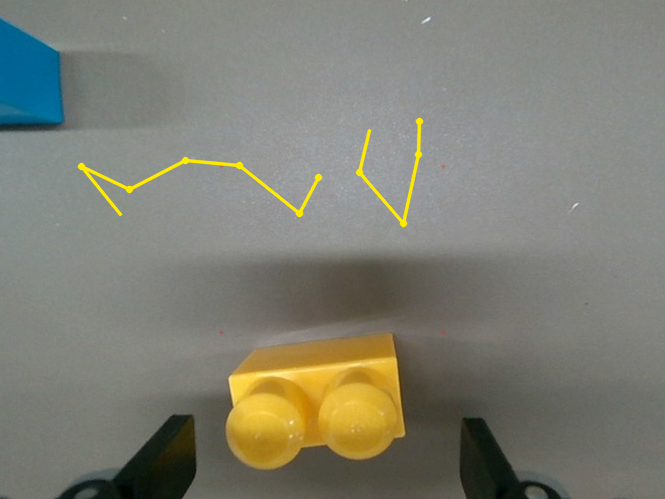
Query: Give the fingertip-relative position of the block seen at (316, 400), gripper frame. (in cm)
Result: 0.5 centimeters to the left; 0.9 centimeters up; 0.2 centimeters forward.
